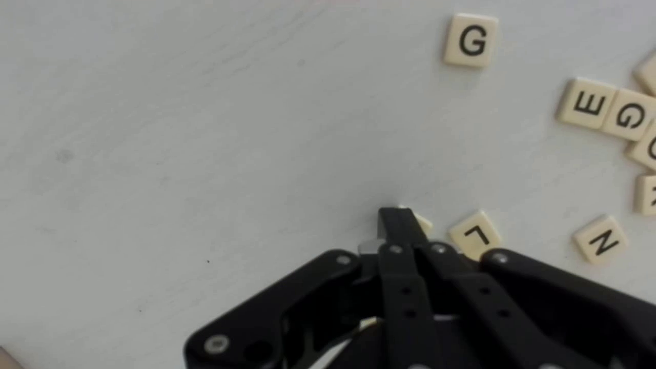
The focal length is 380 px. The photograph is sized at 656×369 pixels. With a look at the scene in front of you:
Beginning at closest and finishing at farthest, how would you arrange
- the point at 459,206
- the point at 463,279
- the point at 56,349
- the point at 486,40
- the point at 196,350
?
the point at 196,350, the point at 463,279, the point at 486,40, the point at 459,206, the point at 56,349

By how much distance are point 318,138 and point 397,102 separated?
37 millimetres

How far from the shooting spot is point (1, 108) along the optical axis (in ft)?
0.527

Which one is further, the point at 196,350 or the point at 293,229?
the point at 293,229

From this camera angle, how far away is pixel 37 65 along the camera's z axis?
156mm

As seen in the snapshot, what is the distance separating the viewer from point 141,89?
15.9 cm

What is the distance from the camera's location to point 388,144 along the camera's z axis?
0.543 feet

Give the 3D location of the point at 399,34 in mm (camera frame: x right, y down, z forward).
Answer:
(28, -62, 153)

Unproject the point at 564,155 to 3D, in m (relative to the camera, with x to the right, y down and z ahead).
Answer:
(0.104, -0.014, 0.167)

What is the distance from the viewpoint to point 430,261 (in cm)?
12.1

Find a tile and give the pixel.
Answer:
(424, 224)

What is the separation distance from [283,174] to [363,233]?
0.047 meters

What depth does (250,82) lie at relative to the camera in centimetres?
15.8

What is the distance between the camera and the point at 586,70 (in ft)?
0.516

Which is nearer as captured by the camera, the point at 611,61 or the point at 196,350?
the point at 196,350

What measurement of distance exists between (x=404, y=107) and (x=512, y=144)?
0.051 meters

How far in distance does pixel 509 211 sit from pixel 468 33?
0.081 metres

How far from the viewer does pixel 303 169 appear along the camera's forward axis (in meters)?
0.169
